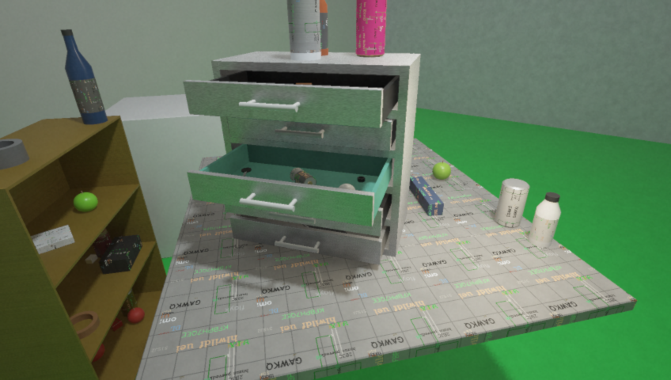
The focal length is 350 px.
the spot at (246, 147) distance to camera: 91 cm
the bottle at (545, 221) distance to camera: 86 cm
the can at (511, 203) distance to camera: 94 cm
